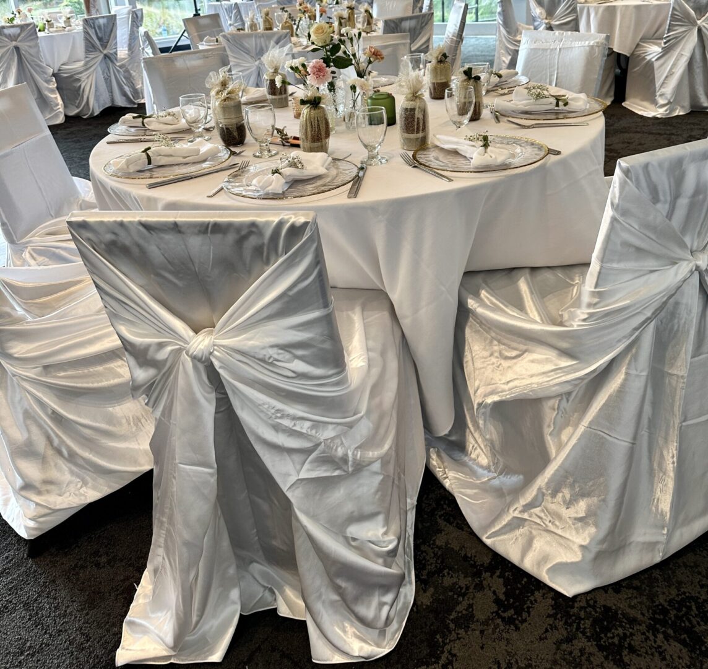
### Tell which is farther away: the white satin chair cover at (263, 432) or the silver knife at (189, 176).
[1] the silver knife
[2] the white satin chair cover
1

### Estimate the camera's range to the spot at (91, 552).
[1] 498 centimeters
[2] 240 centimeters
2

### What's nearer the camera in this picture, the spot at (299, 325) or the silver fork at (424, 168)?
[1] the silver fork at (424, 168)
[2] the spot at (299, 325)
2

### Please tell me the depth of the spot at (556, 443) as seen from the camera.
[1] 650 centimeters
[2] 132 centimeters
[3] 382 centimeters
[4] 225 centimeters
4

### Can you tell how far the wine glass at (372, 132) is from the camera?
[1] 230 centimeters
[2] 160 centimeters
1

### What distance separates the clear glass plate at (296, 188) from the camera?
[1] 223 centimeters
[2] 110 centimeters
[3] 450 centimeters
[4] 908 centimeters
1

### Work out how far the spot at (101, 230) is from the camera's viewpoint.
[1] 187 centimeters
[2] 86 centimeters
1

